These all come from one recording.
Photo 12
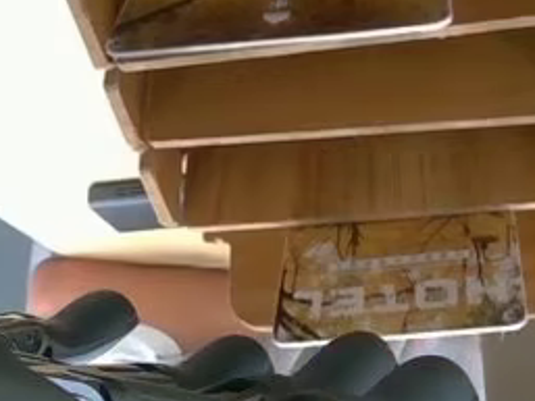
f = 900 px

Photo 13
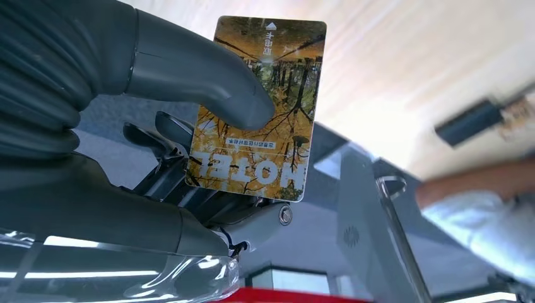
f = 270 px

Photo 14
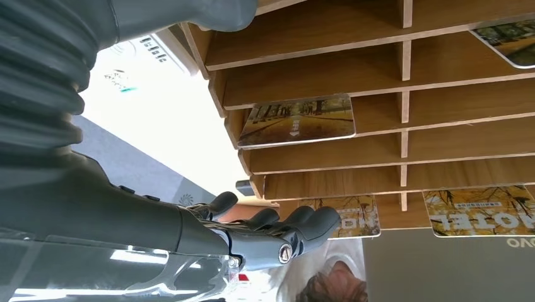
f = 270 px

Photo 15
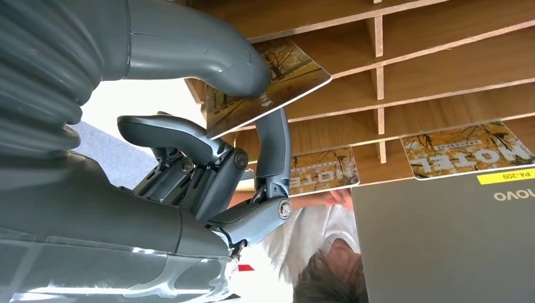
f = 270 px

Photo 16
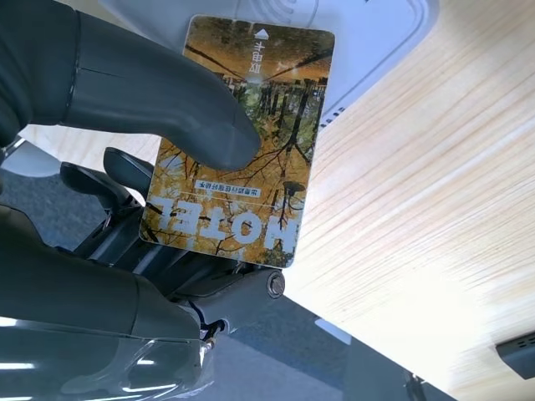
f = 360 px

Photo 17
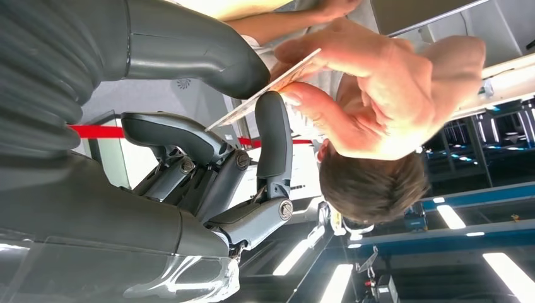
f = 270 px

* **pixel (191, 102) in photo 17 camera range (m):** 1.389
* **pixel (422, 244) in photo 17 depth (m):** 3.294
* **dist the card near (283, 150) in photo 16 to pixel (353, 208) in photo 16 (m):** 0.118
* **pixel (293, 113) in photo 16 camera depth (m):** 0.126
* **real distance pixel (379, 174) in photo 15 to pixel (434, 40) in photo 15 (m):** 0.090
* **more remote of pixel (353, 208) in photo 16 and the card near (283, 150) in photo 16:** pixel (353, 208) in photo 16
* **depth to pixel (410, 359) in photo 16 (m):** 0.342
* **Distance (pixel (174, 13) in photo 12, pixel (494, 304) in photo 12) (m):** 0.092
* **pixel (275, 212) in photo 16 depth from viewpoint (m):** 0.125
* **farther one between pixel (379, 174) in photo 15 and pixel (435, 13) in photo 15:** pixel (379, 174) in photo 15
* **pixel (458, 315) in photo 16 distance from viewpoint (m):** 0.298
